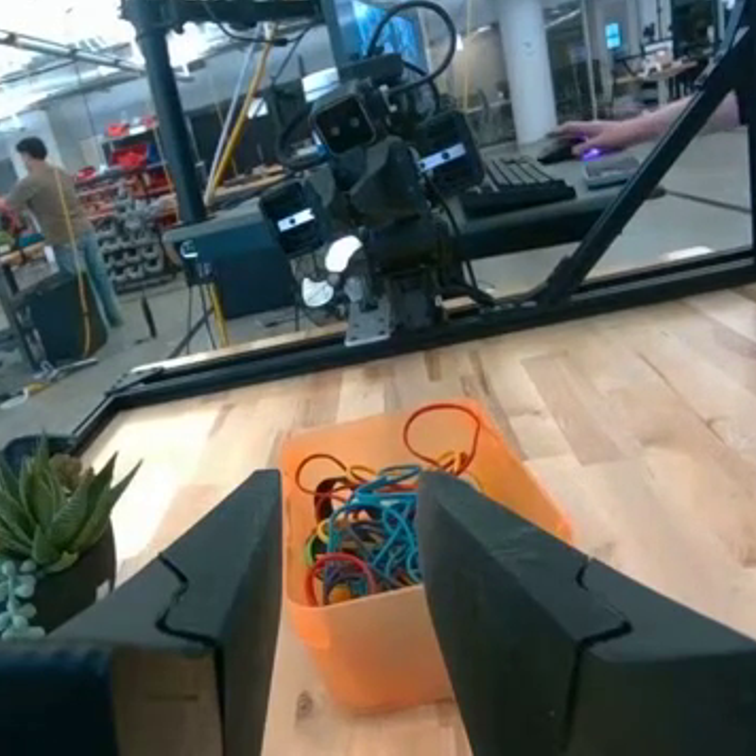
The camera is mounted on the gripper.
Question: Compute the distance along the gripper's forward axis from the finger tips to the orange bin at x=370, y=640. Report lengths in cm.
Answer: 10.2 cm

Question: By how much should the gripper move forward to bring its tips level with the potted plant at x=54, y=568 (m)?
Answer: 0.186 m

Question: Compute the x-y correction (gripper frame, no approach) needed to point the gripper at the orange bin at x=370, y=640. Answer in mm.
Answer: right: 19 mm and down: 116 mm

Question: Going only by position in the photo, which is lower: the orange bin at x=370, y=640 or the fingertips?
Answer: the orange bin at x=370, y=640

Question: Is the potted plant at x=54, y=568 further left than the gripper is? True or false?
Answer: true

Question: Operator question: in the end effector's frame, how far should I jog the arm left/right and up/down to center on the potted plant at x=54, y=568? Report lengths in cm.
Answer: left: 12.5 cm and down: 14.5 cm

